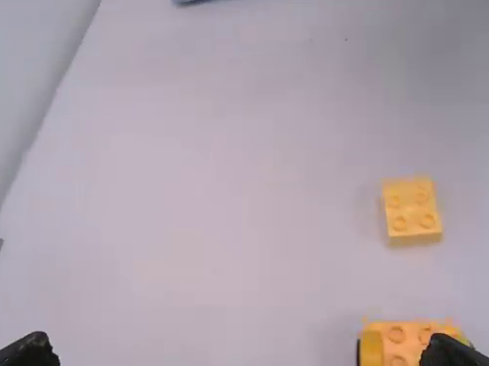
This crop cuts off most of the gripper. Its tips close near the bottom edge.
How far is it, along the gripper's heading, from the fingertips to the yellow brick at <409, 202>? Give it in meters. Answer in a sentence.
Only counting the approach direction, the yellow brick at <409, 202> is forward of the fingertip plane by 0.157m.

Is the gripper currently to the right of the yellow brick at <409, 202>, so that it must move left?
no

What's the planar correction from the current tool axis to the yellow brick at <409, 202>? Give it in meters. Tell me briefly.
Go 0.114m to the right and 0.029m down.

